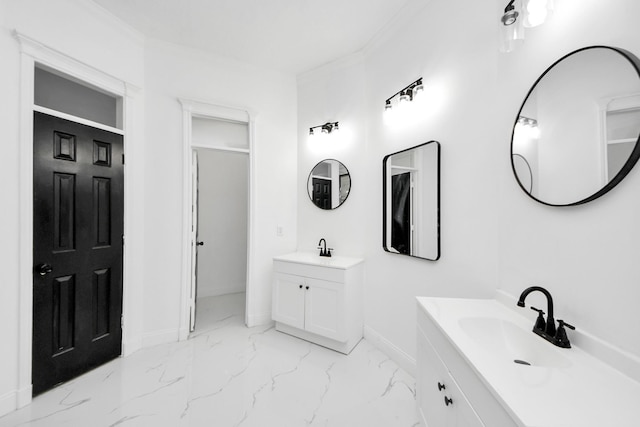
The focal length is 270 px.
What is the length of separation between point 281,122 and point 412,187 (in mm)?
1880

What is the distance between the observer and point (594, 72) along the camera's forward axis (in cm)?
102

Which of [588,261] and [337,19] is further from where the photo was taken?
[337,19]

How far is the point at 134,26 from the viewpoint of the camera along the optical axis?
245cm

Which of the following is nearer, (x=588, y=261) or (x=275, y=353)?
(x=588, y=261)

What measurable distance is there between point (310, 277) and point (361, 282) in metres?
0.53

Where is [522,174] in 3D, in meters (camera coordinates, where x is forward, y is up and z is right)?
(1.33, 0.20, 1.01)

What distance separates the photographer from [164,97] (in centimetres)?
266

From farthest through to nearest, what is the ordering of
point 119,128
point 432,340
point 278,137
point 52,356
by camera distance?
point 278,137 > point 119,128 > point 52,356 > point 432,340

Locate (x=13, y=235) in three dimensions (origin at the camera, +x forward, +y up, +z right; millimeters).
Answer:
(1750, -145, -2015)

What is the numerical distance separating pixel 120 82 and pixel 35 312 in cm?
196

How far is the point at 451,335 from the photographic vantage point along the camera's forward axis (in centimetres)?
108

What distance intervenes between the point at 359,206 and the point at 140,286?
229 centimetres

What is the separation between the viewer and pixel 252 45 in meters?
2.73

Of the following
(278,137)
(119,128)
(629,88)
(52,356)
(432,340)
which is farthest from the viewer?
(278,137)

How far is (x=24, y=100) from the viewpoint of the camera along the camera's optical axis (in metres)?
1.79

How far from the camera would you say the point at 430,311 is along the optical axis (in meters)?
1.32

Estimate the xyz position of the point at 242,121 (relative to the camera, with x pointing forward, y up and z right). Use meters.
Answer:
(3.04, 1.05, -0.88)

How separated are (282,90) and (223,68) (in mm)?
694

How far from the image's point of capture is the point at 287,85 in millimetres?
3289

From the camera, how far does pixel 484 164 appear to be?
1.59 meters

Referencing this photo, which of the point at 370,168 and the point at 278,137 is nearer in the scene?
the point at 370,168

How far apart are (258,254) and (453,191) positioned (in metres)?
2.19
